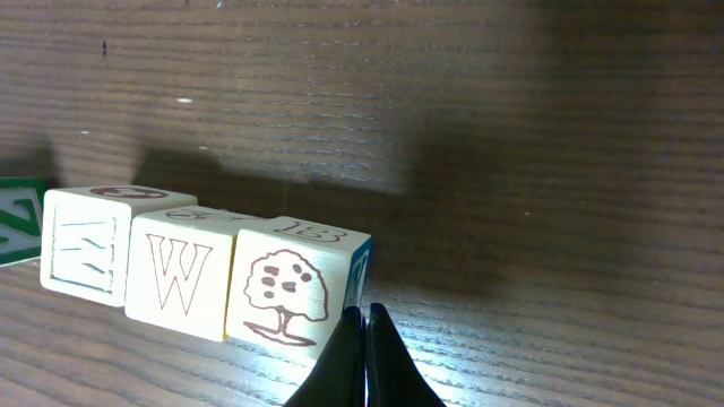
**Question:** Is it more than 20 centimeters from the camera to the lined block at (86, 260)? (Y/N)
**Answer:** N

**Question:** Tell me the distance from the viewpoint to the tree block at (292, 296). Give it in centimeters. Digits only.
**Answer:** 9.1

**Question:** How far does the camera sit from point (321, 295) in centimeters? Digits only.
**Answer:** 9.0

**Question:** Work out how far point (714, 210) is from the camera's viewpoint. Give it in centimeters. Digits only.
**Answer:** 9.7

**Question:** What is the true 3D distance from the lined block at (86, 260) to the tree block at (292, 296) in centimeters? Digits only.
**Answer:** 6.2

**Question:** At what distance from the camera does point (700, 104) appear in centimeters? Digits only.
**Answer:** 9.6

